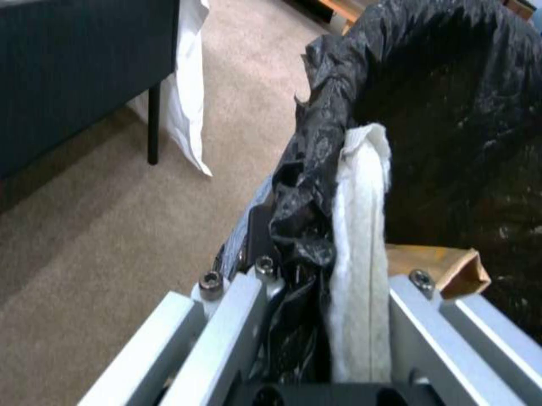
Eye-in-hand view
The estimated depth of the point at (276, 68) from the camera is 123.6 centimetres.
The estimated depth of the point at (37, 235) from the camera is 51.4 centimetres.
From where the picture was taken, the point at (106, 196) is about 60.6 centimetres away.
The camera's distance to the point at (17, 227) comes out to 51.0 centimetres.
